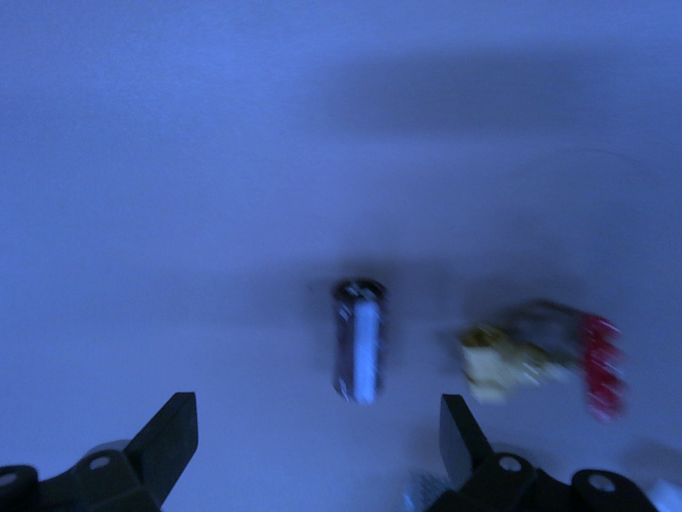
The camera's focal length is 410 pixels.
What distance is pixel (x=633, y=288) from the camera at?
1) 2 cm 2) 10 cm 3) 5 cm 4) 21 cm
4)
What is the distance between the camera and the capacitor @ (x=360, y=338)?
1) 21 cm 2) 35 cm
1)
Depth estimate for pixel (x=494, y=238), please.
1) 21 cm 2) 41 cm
1)
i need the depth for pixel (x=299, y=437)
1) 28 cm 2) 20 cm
1)
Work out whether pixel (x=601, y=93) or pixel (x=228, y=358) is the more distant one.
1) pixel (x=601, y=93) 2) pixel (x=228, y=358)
2)
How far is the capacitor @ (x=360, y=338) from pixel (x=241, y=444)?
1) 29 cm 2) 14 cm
2)
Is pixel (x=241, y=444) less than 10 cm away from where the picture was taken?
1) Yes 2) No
2)
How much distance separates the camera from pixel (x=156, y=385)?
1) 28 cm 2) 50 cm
1)
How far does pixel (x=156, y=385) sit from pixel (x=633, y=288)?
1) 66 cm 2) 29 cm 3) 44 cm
2)
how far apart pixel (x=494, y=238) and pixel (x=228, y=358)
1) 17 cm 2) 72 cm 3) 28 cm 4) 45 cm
1)
